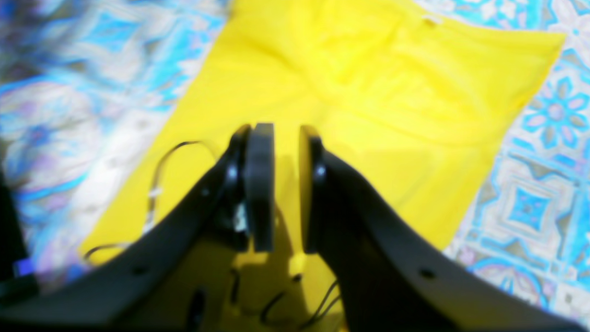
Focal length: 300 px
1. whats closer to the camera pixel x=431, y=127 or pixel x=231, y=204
pixel x=231, y=204
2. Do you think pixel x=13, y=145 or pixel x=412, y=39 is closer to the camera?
pixel x=13, y=145
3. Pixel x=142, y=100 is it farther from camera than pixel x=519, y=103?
No.
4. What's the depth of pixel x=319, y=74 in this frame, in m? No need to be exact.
0.23
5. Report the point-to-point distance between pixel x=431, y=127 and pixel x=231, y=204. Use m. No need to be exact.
0.20
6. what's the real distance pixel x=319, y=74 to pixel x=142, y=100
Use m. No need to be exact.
0.13
